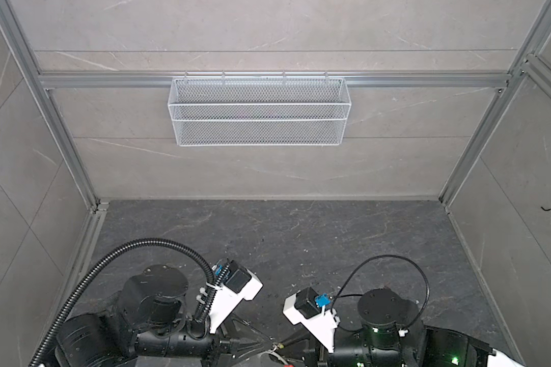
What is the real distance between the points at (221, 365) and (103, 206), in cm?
93.6
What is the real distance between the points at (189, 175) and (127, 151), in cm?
20.0
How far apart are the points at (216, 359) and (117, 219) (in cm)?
83.7
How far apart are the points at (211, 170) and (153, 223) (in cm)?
24.9
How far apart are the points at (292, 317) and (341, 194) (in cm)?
81.0
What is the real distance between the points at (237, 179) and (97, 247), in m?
0.479
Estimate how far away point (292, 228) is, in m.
1.157
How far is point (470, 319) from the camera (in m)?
0.962
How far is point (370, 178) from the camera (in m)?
1.213
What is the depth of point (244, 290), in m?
0.485
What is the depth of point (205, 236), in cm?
113.8
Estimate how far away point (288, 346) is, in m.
0.559
